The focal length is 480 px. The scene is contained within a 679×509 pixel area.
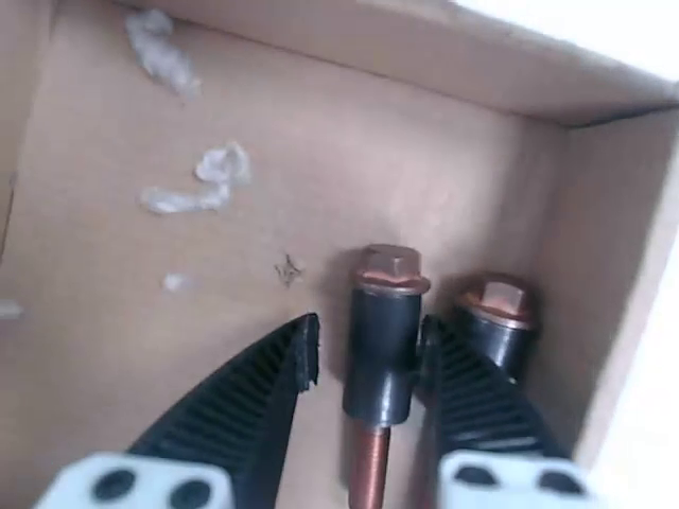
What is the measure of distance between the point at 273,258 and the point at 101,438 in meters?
0.080

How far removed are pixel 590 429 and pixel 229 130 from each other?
117 millimetres

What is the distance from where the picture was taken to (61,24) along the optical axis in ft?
0.437

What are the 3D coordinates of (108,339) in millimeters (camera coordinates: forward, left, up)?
(147, 72, -26)

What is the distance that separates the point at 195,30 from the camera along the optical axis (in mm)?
132

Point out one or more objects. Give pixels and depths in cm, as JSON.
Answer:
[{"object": "sleeved bolt", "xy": [381, 366], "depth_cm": 12.2}]

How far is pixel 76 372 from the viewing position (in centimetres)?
14.8

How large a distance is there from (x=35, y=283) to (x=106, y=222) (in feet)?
0.097

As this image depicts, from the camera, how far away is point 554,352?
118 mm

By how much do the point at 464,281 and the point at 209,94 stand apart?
3.56 inches

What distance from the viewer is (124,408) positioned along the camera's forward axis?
150 mm

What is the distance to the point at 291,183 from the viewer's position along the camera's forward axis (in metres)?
0.139

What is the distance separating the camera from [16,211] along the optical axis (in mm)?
141

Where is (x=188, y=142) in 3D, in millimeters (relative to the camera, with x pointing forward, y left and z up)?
(137, 45, 32)

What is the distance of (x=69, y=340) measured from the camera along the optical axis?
0.147 m
